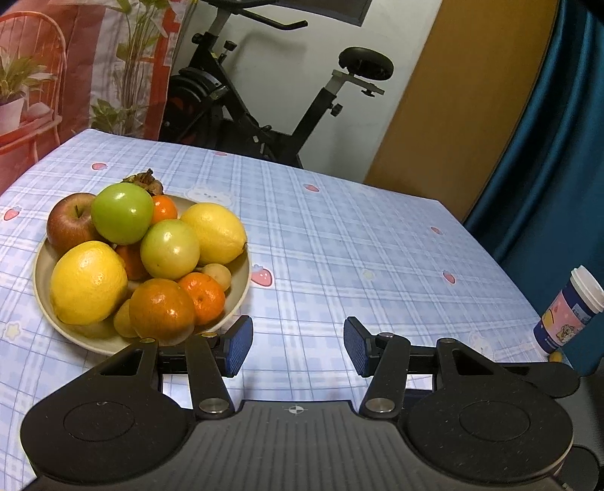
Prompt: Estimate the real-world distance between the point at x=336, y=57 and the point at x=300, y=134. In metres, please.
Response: 0.465 m

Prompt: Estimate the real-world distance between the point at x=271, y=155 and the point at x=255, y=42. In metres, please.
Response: 0.648 m

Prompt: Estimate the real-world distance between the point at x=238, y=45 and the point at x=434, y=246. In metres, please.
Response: 1.331 m

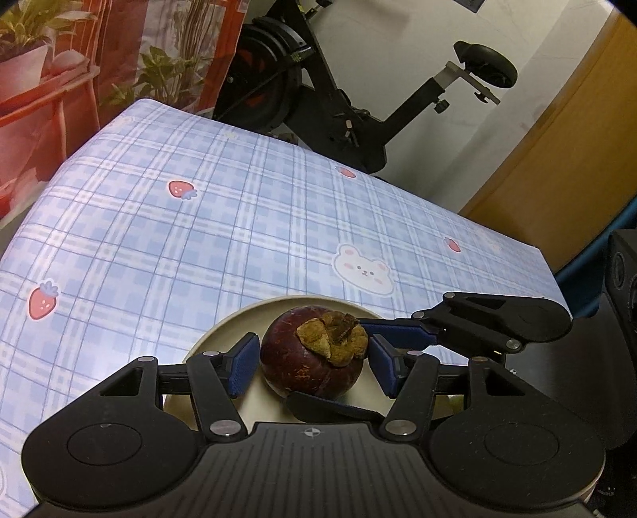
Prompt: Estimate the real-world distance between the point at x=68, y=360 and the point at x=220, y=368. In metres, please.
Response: 0.112 m

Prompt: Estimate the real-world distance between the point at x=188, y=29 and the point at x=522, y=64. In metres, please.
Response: 1.177 m

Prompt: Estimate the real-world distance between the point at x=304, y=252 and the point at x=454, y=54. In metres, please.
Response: 1.128 m

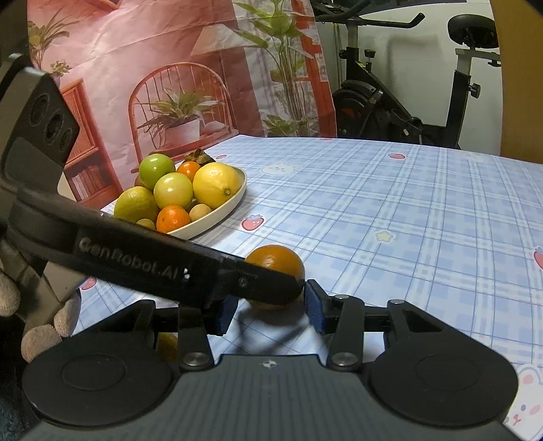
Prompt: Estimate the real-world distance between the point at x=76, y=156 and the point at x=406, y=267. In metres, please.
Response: 1.043 m

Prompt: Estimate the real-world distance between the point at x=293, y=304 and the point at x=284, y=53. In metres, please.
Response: 1.101 m

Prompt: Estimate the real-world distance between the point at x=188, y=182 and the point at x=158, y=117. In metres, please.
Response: 0.744 m

